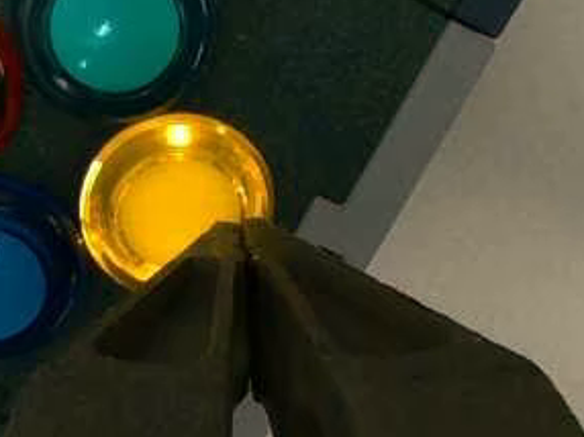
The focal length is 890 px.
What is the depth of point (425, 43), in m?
0.149
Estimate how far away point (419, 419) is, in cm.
7.6
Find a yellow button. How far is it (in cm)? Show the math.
Pixel: (174, 192)
Edges: (80, 231), (253, 145)
Apparent size = sqrt((253 - 80)^2 + (231 - 145)^2) = 193 px
Physical size ≈ 3.2 cm
Distance = focal length * physical size / apparent size = 890 * 3.2 / 193 = 14.8 cm
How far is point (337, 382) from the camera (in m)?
0.084
